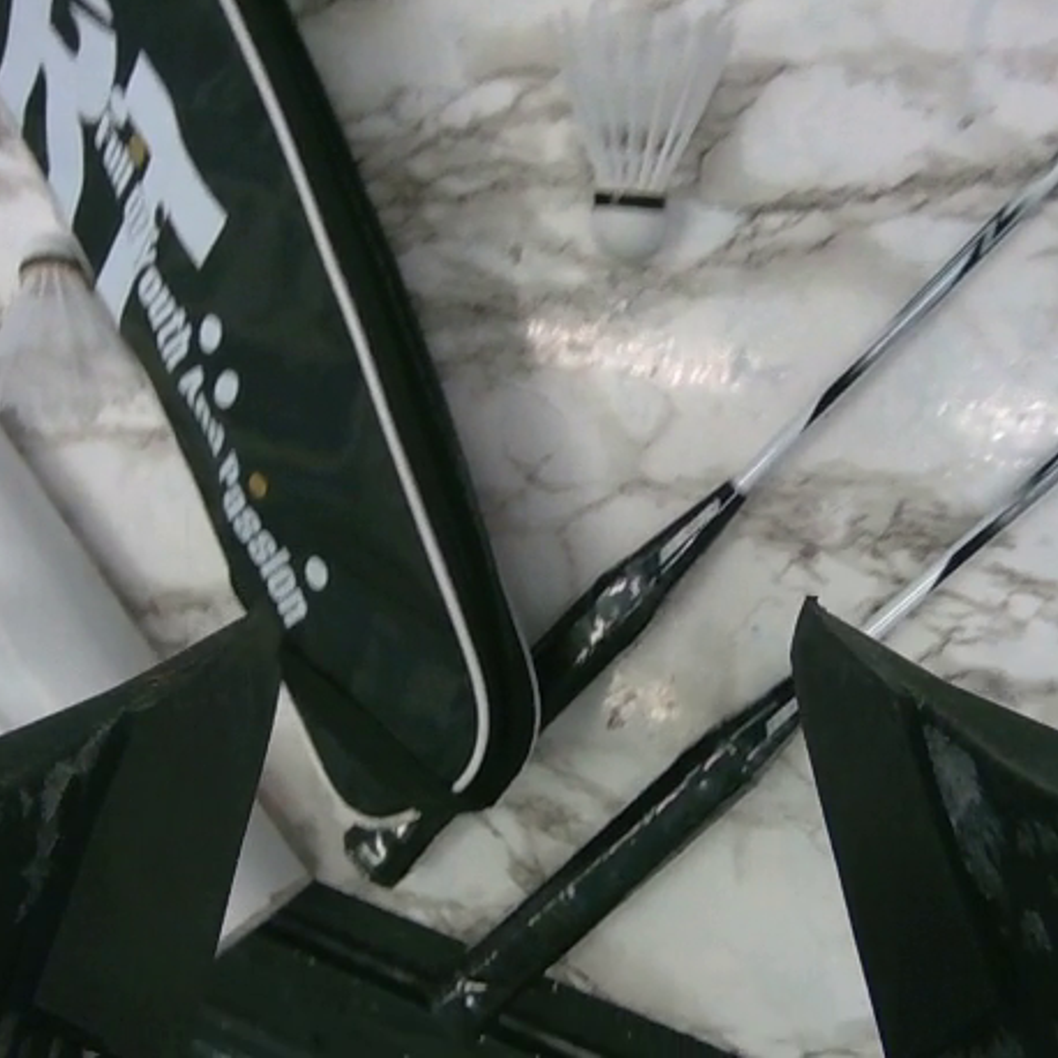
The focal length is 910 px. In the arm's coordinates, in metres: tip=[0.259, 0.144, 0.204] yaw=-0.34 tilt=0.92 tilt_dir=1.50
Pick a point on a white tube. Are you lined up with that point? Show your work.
White tube: pixel (38, 624)
Going straight down, the gripper lands at: (728, 563)
Offset right in the picture ≈ -0.268 m
Offset up in the picture ≈ -0.024 m
Picture right, in the arm's axes = (cos(yaw), sin(yaw)) = (cos(-0.34), sin(-0.34)) = (0.943, -0.333)
Picture up, in the arm's axes = (-sin(yaw), cos(yaw)) = (0.333, 0.943)
Move = offset right × picture right + offset up × picture up = -0.268 × (0.943, -0.333) + (-0.024) × (0.333, 0.943) = (-0.261, 0.067) m
Goal = tip + move = (0.259, 0.144) + (-0.261, 0.067) = (-0.002, 0.211) m
Distance to move = √((-0.261)² + 0.067²) = 0.269 m
Lined up (within 0.02 m)? 0.269 ≥ 0.02, so no
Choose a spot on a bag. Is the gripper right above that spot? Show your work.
Bag: pixel (155, 77)
Going straight down, the gripper lands at: (728, 563)
Offset right in the picture ≈ -0.200 m
Offset up in the picture ≈ 0.184 m
Picture right, in the arm's axes = (cos(yaw), sin(yaw)) = (cos(-0.34), sin(-0.34)) = (0.943, -0.333)
Picture up, in the arm's axes = (-sin(yaw), cos(yaw)) = (0.333, 0.943)
Move = offset right × picture right + offset up × picture up = -0.200 × (0.943, -0.333) + 0.184 × (0.333, 0.943) = (-0.127, 0.240) m
Goal = tip + move = (0.259, 0.144) + (-0.127, 0.240) = (0.132, 0.384) m
Distance to move = √((-0.127)² + 0.240²) = 0.272 m
Lined up (within 0.02 m)? 0.272 ≥ 0.02, so no
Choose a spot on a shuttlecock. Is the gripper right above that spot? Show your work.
Shuttlecock: pixel (643, 70)
Going straight down, the gripper lands at: (728, 563)
Offset right in the picture ≈ -0.019 m
Offset up in the picture ≈ 0.165 m
Picture right, in the arm's axes = (cos(yaw), sin(yaw)) = (cos(-0.34), sin(-0.34)) = (0.943, -0.333)
Picture up, in the arm's axes = (-sin(yaw), cos(yaw)) = (0.333, 0.943)
Move = offset right × picture right + offset up × picture up = -0.019 × (0.943, -0.333) + 0.165 × (0.333, 0.943) = (0.037, 0.162) m
Goal = tip + move = (0.259, 0.144) + (0.037, 0.162) = (0.296, 0.306) m
Distance to move = √(0.037² + 0.162²) = 0.166 m
Lined up (within 0.02 m)? 0.166 ≥ 0.02, so no
